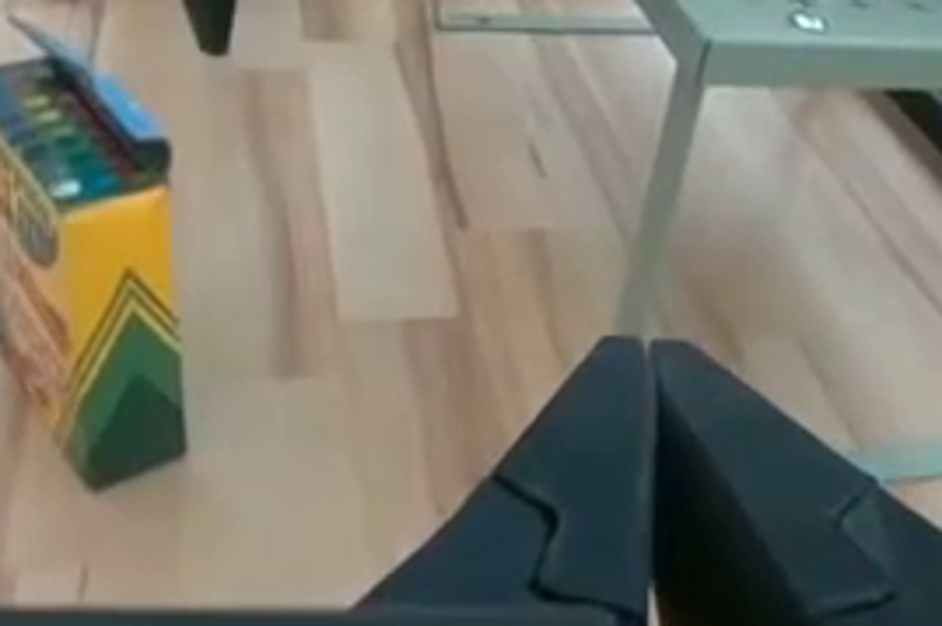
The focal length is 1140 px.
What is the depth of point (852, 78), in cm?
26.8
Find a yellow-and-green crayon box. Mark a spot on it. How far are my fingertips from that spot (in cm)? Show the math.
Where the fingertips would meet: at (663, 382), depth: about 10.9 cm
Yellow-and-green crayon box: at (82, 281), depth: about 27.0 cm
Ahead = object depth - fingertip depth = 27.0 - 10.9 = 16.1 cm
Right of the fingertips: about -12.3 cm
Down from the fingertips: about 0.3 cm
Total distance = sqrt(ahead^2 + right^2 + down^2) = sqrt(16.1^2 + (-12.3)^2 + 0.3^2) = 20.3 cm
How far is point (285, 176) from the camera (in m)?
0.450
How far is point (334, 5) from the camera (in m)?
0.582
